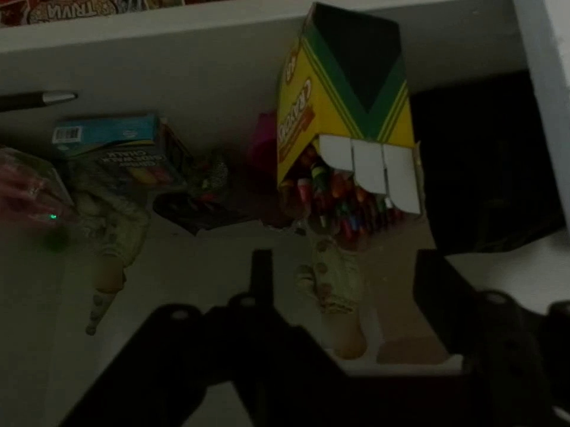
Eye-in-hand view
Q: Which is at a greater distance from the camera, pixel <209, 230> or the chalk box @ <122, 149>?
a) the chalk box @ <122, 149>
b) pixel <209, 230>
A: b)
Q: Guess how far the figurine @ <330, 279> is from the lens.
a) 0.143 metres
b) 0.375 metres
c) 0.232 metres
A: b)
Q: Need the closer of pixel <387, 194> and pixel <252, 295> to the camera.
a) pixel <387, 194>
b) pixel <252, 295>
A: b)
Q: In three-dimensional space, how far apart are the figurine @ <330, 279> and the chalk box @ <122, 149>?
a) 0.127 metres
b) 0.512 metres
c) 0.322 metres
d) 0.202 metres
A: d)
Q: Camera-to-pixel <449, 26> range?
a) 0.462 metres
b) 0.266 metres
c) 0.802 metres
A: b)
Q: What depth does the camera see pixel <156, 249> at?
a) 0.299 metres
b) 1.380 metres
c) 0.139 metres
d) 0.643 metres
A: d)
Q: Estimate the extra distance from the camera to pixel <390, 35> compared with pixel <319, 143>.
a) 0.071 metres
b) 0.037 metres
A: b)
